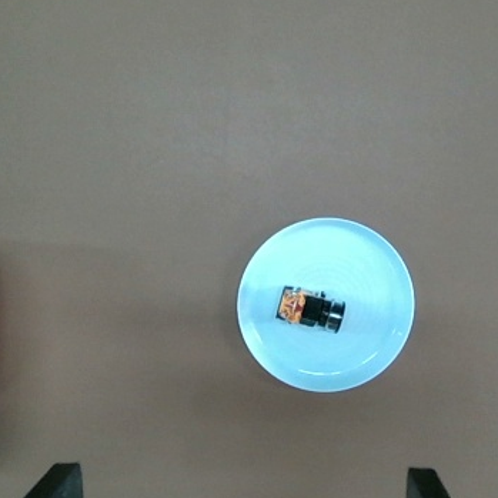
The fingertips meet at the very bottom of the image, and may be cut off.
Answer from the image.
In the wrist camera image, pointing straight at the pale blue plate at 337,257 requires the gripper to move up.
Along where the gripper points, the separation between its tips and the pale blue plate at 337,257 is 16.6 in.
The pale blue plate at 337,257 is positioned to the gripper's right.
